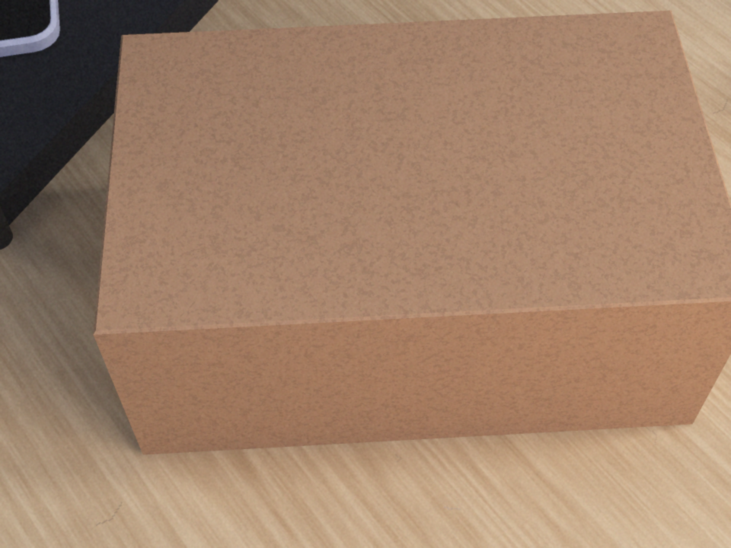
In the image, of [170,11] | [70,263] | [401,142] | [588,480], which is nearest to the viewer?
[401,142]

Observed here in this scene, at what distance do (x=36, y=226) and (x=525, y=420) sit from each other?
196mm

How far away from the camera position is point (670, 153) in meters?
0.329

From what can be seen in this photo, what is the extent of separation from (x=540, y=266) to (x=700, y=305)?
45 mm

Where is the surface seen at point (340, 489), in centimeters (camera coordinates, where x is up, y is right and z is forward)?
(-7.0, -0.8, 35.3)

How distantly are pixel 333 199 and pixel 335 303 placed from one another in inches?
1.42

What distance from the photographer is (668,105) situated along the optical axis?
33.9 centimetres

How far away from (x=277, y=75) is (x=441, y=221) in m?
0.076

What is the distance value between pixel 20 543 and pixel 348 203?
0.149 m

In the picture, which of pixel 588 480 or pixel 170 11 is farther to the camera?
pixel 170 11

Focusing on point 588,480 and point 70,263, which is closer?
point 588,480

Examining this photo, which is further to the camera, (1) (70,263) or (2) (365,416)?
(1) (70,263)

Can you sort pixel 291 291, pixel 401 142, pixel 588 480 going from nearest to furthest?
1. pixel 291 291
2. pixel 401 142
3. pixel 588 480

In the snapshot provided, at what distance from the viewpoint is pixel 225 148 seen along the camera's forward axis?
33.1cm

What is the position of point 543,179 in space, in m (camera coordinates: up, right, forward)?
(0.028, 0.052, 0.323)

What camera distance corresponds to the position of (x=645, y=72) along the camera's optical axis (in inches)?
13.67

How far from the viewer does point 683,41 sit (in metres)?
0.465

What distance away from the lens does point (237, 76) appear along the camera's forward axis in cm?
34.7

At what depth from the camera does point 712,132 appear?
0.436 m

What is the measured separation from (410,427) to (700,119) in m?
0.132

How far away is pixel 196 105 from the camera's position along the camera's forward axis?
0.340 metres

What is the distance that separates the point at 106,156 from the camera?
0.431 meters

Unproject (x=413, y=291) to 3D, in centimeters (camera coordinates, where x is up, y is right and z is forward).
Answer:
(-0.5, 1.3, 30.2)
